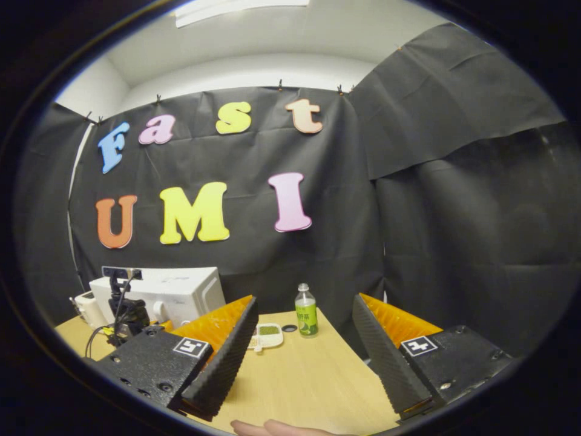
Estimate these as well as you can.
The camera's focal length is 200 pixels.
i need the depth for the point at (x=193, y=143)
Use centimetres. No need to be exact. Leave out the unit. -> 88
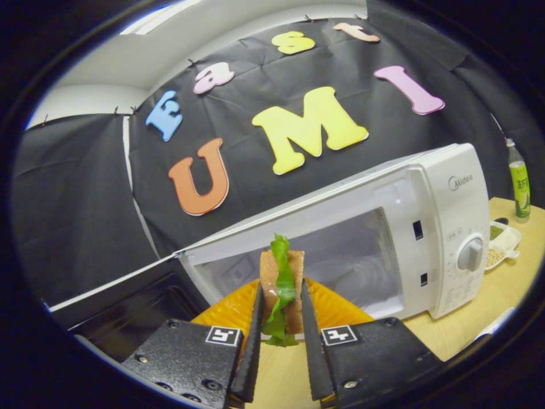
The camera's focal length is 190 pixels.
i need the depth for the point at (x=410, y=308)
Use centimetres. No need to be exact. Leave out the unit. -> 15
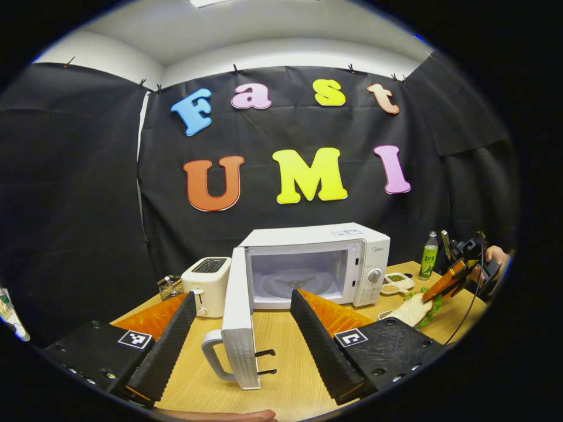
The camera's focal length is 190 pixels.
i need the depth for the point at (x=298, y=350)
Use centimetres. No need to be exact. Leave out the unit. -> 30
